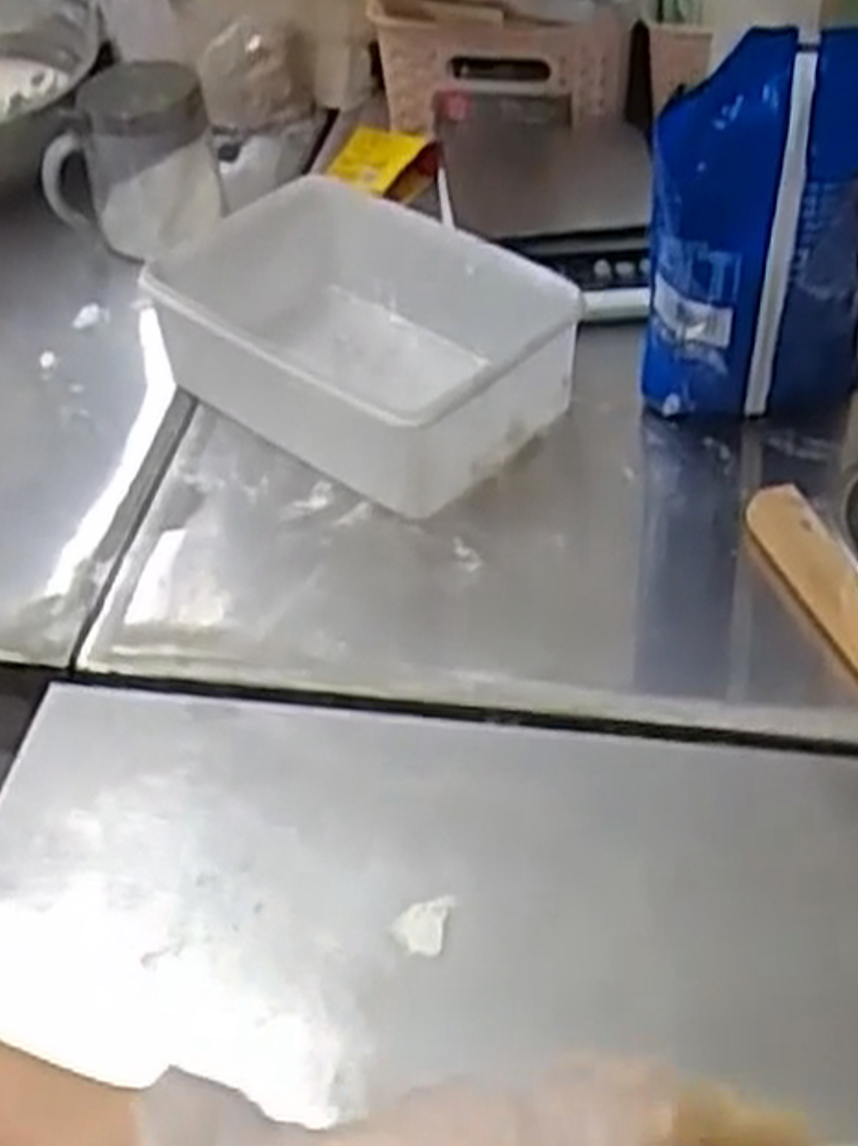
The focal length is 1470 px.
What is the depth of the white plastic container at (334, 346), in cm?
82.9
